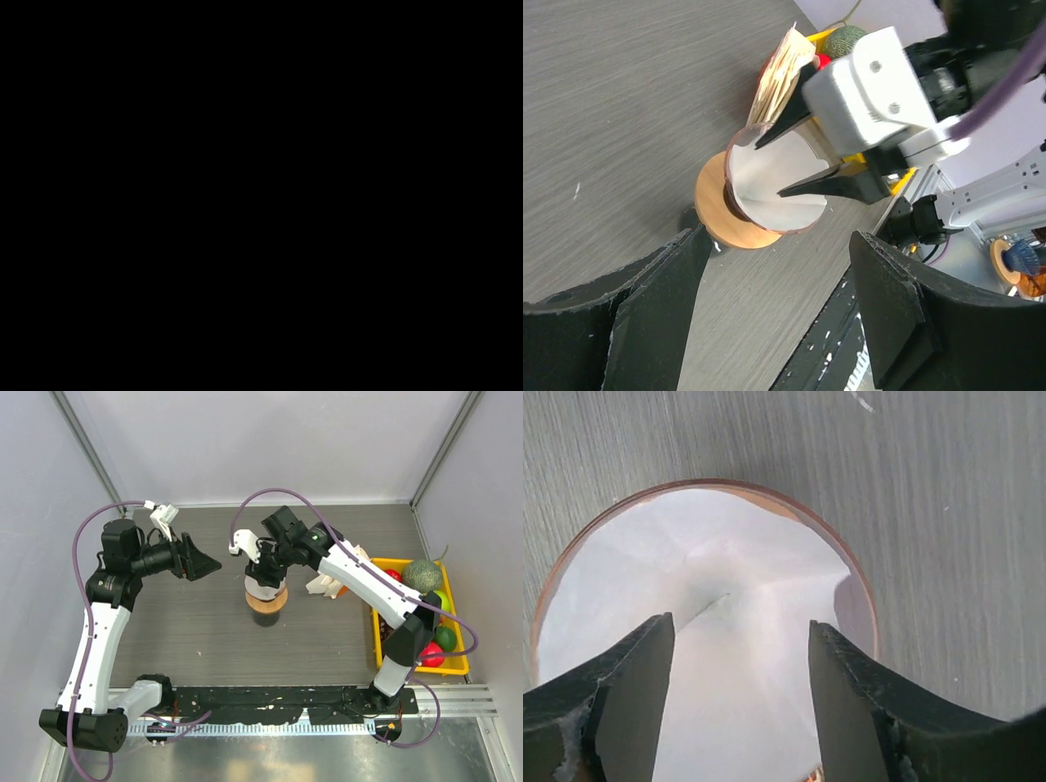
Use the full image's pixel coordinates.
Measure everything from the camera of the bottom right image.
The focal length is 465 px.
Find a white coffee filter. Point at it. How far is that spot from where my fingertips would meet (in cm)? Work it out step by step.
Where the fingertips would meet: at (738, 629), depth ≈ 14.9 cm
White coffee filter: at (710, 679), depth ≈ 19.3 cm
Forward = object depth − fingertip depth = 19.3 − 14.9 = 4.4 cm
Right of the fingertips ≈ -1.3 cm
Down from the fingertips ≈ 2.6 cm
Distance = √(forward² + right² + down²) = √(4.4² + (-1.3)² + 2.6²) = 5.3 cm
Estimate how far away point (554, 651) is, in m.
0.15
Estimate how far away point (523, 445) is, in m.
0.33
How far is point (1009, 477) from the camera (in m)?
0.39
